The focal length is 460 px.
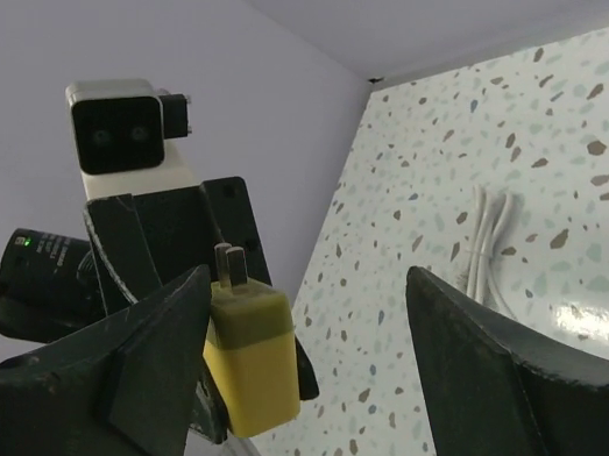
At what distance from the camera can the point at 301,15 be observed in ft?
2.634

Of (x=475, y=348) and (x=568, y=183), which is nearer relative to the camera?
(x=475, y=348)

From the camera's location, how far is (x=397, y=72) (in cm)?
85.8

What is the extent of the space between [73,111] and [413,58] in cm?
69.4

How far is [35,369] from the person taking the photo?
2.69 inches

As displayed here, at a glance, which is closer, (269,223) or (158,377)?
(158,377)

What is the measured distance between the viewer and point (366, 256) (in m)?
0.735

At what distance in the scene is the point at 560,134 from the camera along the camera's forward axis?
50.3 centimetres

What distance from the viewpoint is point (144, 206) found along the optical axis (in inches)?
8.86

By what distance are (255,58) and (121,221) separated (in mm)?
720

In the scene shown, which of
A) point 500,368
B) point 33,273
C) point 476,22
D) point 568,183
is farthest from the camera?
point 476,22

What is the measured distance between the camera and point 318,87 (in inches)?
36.03

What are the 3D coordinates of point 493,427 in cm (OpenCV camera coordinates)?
(3.2, 3.4, 7.7)

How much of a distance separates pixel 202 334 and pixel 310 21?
2.578ft

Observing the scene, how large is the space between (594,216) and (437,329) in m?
0.416

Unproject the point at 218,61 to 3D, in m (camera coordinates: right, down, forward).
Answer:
(-0.155, -0.301, 0.823)

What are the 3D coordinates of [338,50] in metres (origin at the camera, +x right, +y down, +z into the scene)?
(0.066, -0.344, 0.881)

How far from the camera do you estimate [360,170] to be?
840 millimetres

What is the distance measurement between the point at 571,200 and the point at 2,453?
1.700 ft

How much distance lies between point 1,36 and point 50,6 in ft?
0.279

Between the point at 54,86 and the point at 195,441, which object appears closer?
the point at 54,86

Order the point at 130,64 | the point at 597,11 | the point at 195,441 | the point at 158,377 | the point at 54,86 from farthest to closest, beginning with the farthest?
the point at 195,441, the point at 130,64, the point at 54,86, the point at 597,11, the point at 158,377

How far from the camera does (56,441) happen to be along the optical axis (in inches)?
2.44
